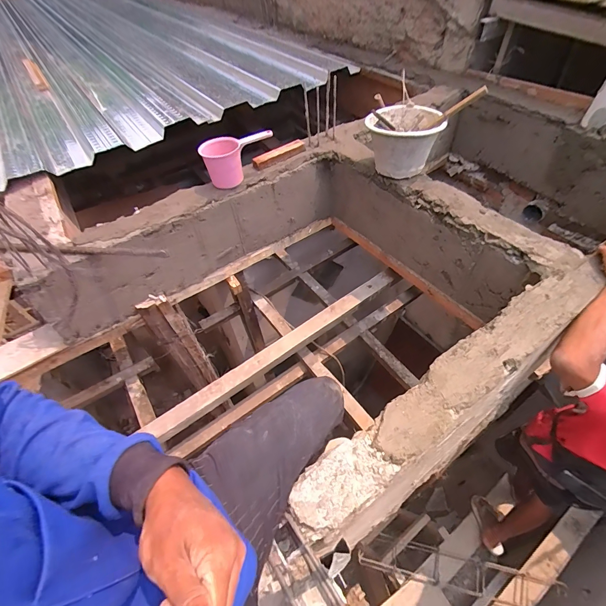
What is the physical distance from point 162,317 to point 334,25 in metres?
1.926

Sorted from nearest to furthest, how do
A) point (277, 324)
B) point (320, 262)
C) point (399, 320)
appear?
point (277, 324) → point (320, 262) → point (399, 320)

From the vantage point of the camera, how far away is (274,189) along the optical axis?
4.255 ft

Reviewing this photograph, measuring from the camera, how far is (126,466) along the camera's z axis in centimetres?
28.8

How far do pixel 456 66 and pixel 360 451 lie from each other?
1839 mm

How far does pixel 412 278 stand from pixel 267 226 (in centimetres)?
62.7

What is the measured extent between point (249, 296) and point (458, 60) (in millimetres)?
1507

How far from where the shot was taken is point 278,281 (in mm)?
1792

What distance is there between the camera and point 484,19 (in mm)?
1399

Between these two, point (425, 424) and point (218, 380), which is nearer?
point (425, 424)

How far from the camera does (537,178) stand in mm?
1467

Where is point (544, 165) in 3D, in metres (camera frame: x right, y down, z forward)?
(1.031, -0.585, 1.421)

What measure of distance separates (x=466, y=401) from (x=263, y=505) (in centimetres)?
42.9

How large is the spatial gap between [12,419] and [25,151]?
77.27 inches

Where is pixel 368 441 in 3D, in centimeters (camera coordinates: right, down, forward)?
(12.3, 26.1, 62.8)

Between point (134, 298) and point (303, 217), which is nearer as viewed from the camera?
point (134, 298)

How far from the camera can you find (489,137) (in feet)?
5.105

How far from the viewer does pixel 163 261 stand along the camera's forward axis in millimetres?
1195

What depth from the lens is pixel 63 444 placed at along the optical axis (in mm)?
301

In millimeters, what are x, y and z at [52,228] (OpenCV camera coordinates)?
(-875, -259, 1164)

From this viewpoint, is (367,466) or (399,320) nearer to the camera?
(367,466)

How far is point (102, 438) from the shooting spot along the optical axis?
31.4 centimetres

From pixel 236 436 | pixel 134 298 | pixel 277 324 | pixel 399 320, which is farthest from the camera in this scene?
pixel 399 320
